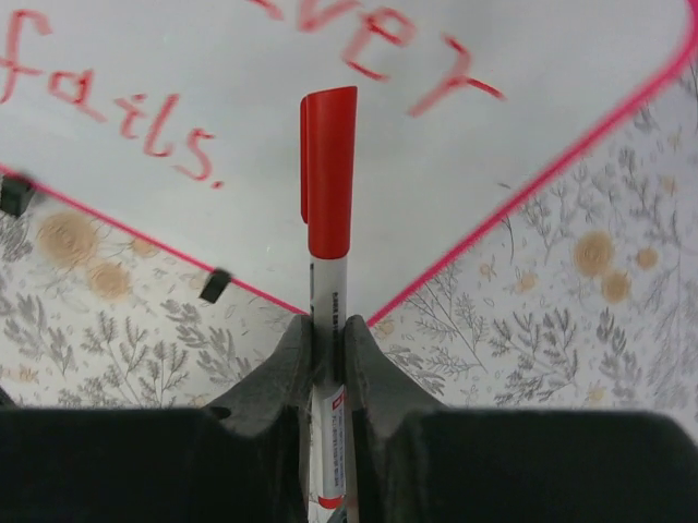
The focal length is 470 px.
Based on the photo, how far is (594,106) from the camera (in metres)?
0.19

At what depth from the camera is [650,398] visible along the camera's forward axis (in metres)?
0.46

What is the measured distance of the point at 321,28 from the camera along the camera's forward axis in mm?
190

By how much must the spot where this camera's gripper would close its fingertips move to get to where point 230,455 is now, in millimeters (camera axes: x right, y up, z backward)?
(-5, 1, 105)

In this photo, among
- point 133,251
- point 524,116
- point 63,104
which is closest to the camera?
point 524,116

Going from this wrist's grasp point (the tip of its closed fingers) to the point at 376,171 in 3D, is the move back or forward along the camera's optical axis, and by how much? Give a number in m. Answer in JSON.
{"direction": "forward", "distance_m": 0.090}

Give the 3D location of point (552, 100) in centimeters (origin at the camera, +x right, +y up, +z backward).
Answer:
(8.1, 6.4, -19.1)

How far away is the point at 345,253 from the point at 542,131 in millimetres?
126

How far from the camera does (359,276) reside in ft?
1.00

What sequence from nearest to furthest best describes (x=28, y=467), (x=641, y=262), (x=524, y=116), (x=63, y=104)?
1. (x=28, y=467)
2. (x=524, y=116)
3. (x=63, y=104)
4. (x=641, y=262)

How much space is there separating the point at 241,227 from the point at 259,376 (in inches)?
8.30

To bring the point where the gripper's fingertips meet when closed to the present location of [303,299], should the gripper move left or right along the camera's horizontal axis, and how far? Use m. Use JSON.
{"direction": "left", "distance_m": 0.026}

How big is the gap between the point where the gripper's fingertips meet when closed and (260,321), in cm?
24.0

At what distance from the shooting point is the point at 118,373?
36.3 centimetres

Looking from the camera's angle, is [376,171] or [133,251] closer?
[376,171]

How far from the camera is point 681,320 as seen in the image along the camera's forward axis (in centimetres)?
45.5

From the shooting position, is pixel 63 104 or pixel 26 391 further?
pixel 26 391

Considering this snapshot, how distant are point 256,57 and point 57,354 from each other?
0.29 meters

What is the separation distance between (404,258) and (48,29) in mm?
216

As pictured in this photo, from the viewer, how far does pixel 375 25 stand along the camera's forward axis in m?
0.18

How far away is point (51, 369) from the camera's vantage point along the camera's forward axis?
1.159ft

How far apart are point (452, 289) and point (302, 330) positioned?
296 millimetres

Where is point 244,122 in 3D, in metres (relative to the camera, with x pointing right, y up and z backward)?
(-0.052, 0.069, -0.234)

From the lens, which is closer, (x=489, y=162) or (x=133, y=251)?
(x=489, y=162)

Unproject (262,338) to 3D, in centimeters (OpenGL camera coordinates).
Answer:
(-7.1, -6.2, -38.1)

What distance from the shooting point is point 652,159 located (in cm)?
42.1

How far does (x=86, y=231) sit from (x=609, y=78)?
338 mm
